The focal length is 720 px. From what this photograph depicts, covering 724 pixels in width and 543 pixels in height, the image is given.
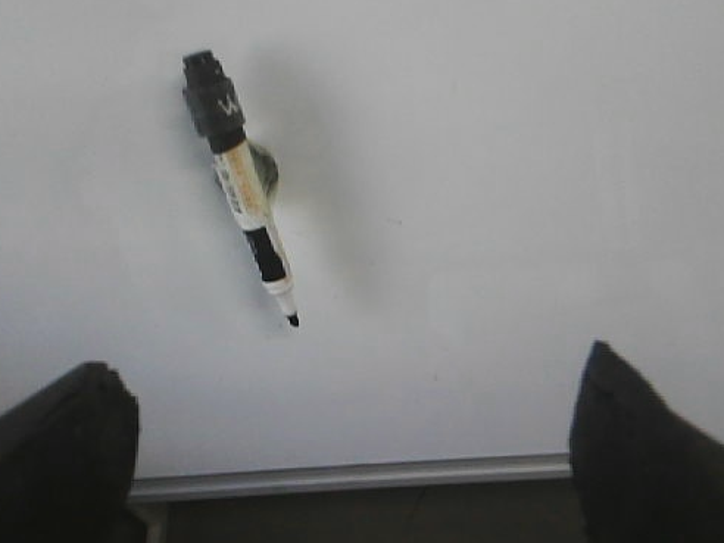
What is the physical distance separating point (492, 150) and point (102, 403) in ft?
0.874

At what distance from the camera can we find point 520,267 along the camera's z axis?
14.41 inches

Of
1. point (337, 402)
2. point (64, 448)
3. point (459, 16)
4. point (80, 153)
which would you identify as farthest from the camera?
point (337, 402)

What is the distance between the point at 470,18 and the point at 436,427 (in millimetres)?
223

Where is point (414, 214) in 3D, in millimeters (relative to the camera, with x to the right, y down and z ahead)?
(26, -28, 352)

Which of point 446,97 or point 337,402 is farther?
point 337,402

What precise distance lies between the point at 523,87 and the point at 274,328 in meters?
0.174

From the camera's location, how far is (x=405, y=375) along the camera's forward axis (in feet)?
1.299

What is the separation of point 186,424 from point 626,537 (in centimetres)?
34.6

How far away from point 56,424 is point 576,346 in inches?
13.27

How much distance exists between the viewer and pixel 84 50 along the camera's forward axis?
1.024ft

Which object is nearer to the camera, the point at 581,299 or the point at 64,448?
the point at 64,448

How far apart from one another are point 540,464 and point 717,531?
368 millimetres

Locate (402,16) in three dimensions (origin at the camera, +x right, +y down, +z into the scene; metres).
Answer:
(0.017, -0.109, 0.308)

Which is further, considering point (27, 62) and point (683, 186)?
point (683, 186)

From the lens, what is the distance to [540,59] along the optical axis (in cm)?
31.8

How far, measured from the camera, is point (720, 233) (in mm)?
359

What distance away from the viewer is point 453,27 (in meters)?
0.311

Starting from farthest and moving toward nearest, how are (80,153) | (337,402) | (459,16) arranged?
(337,402) > (80,153) > (459,16)

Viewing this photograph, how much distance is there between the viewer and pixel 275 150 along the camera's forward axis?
13.25 inches

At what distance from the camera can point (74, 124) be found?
32.7 cm

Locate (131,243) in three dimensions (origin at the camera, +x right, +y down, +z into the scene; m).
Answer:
(-0.114, -0.014, 0.356)

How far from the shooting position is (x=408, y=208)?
0.350 meters
